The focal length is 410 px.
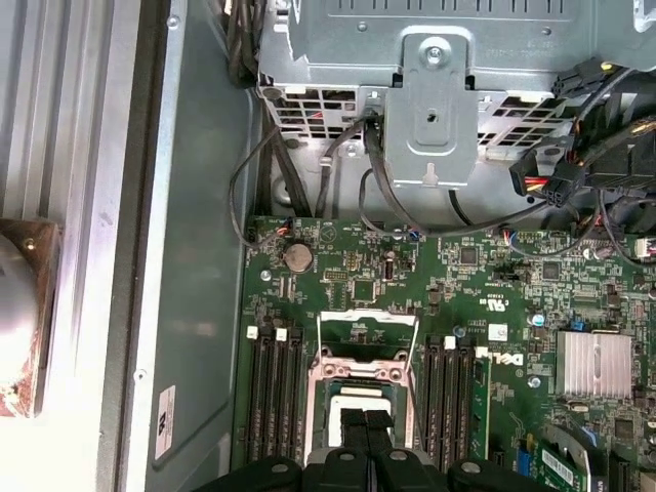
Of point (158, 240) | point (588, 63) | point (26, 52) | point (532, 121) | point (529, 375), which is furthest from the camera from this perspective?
point (26, 52)

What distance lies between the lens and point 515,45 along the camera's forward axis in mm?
219

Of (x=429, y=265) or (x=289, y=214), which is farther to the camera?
(x=289, y=214)

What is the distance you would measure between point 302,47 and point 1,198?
11.98 inches

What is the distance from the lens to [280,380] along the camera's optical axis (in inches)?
11.47

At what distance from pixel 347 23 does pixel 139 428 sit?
0.223 meters

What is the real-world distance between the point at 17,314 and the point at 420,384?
12.32 inches

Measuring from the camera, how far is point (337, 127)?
0.944 ft

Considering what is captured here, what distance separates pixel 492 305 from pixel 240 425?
20.1 cm

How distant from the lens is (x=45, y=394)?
1.070 ft

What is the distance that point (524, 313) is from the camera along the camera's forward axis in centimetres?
28.7

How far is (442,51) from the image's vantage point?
0.220 m

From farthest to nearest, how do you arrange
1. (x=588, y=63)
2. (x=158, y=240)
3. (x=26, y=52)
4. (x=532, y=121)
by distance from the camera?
(x=26, y=52), (x=532, y=121), (x=588, y=63), (x=158, y=240)

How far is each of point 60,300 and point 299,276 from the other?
0.203m

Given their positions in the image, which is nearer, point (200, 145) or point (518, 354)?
point (200, 145)

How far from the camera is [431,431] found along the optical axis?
0.928 ft

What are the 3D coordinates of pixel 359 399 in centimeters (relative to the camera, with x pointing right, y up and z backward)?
(2.2, -10.3, -28.1)

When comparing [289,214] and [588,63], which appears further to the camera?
[289,214]

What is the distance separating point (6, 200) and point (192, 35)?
0.871 ft

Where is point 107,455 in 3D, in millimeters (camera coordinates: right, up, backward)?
(-80, -74, -145)

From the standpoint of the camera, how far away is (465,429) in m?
0.278

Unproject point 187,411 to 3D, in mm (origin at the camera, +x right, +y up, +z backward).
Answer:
(-75, -85, -214)

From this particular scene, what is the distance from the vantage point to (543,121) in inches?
10.02
